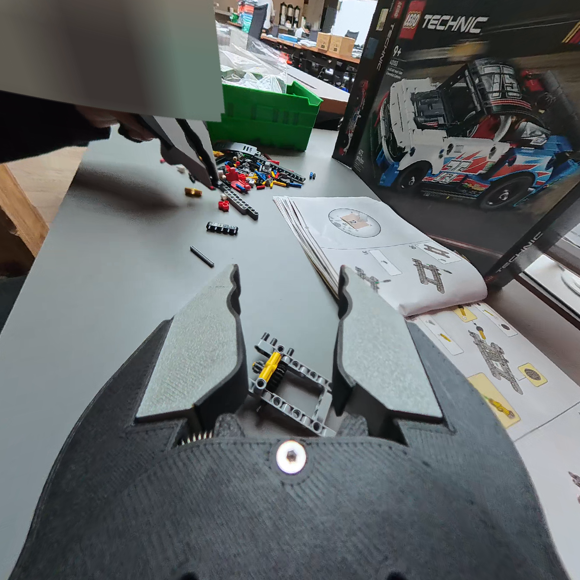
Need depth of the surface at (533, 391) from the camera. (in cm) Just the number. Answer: 22.3
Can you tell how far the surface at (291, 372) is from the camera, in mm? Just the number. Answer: 195
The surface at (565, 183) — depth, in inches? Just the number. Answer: 9.0
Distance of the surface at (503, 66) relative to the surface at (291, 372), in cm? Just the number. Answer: 39.9
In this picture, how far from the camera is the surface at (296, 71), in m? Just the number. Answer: 1.073
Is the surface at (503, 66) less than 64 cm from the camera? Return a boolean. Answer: true
